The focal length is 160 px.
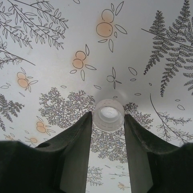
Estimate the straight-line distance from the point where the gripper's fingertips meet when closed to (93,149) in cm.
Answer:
6.5

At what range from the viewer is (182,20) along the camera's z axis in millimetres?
109

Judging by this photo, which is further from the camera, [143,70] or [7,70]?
[7,70]

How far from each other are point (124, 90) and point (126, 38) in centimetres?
4.6

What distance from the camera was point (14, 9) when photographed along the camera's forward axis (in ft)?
0.416

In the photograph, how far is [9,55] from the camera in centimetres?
14.8

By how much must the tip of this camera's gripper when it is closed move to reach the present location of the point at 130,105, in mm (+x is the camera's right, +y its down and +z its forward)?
(22, -10, 4)

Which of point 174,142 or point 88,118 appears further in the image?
point 174,142

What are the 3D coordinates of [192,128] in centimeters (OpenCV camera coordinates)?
(9.9, 3.2, 15.4)

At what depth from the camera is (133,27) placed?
118 millimetres

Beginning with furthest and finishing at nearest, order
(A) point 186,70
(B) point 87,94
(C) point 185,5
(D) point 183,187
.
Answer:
(B) point 87,94 > (A) point 186,70 > (C) point 185,5 > (D) point 183,187

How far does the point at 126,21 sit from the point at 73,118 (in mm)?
108

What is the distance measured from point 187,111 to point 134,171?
0.094 metres

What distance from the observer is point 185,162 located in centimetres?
3.4

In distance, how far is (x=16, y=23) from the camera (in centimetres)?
13.2

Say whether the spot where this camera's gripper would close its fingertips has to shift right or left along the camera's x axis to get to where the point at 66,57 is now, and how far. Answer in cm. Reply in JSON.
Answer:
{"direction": "left", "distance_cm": 3.6}

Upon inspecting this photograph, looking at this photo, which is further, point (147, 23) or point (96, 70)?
point (96, 70)

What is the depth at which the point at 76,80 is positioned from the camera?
15.0cm

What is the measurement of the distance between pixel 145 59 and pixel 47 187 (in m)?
0.111

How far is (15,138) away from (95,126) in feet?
0.350

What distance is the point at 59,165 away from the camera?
55 mm

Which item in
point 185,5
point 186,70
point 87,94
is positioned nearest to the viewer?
point 185,5

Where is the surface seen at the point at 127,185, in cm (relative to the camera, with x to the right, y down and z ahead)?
(4.4, 12.6, 22.1)

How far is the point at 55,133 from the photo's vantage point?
0.190m

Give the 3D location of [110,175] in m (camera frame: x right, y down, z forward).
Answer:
(0.020, 0.108, 0.215)

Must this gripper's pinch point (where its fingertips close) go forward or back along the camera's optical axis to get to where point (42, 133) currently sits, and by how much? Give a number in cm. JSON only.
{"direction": "forward", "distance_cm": 4.4}
